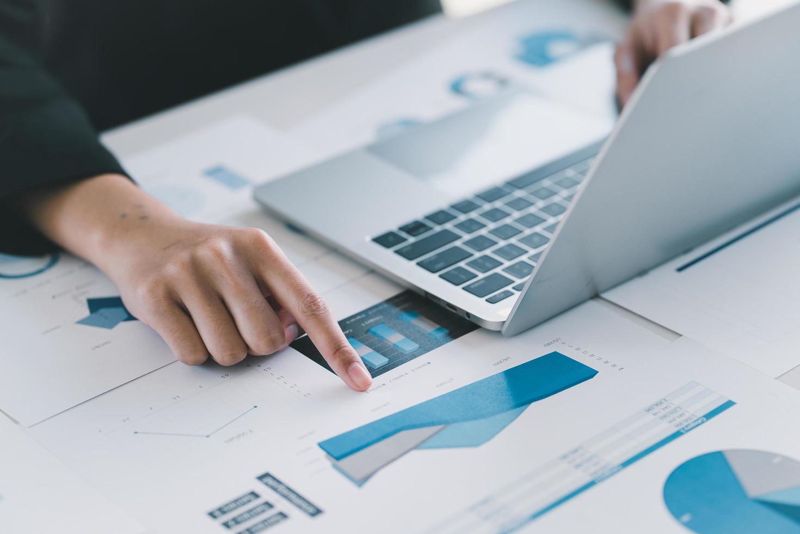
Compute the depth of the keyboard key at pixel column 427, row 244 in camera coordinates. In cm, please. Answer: 66.9
